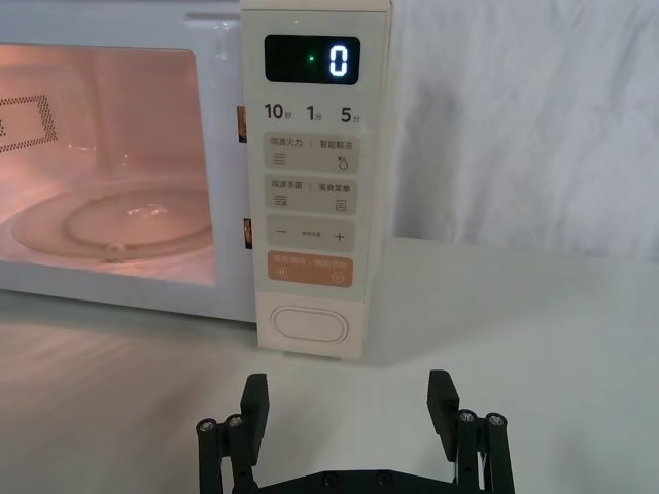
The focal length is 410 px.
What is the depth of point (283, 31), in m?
0.22
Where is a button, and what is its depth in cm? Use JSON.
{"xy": [310, 325], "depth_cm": 29.7}
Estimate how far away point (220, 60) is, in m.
0.23
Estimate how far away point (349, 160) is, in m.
0.24
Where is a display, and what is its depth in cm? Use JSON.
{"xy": [314, 61], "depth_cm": 22.0}
